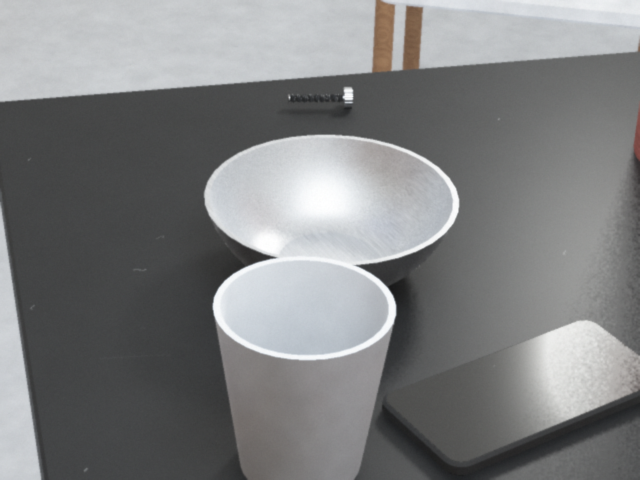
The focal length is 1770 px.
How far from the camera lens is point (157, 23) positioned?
3.382 m

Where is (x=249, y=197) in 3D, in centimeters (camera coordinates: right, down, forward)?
(-4.2, -2.5, 104.7)

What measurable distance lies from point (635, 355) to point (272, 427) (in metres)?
0.230

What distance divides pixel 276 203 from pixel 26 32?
7.755ft

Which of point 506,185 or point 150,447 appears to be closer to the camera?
point 150,447

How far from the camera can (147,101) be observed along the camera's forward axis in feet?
3.936

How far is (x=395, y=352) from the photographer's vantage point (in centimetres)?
96.1

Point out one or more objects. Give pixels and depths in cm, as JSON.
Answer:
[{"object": "cup", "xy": [301, 393], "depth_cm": 80.9}, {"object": "bowl", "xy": [332, 204], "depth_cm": 106.7}]

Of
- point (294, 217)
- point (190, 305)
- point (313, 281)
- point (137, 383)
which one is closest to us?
point (313, 281)

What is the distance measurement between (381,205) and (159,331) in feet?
0.554

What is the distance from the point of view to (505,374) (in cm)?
93.3

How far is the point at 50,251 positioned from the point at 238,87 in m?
0.238

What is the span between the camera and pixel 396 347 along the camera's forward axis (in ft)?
3.166

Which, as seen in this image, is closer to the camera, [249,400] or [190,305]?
[249,400]

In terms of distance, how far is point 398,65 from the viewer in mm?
3259

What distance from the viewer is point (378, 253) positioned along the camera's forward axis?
1038mm

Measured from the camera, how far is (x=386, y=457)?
885mm

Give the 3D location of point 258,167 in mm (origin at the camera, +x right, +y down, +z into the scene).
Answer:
(-37, -43, 1054)
